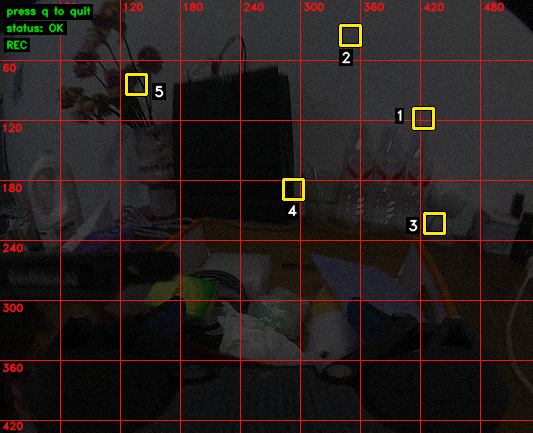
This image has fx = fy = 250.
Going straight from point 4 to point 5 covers four hundred forty-six millimetres.
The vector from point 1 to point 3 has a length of two hundred thirty millimetres.
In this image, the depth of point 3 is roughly four hundred forty-two millimetres.
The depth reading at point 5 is four hundred sixteen millimetres.
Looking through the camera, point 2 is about three hundred seventy millimetres away.
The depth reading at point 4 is five hundred fifty-seven millimetres.
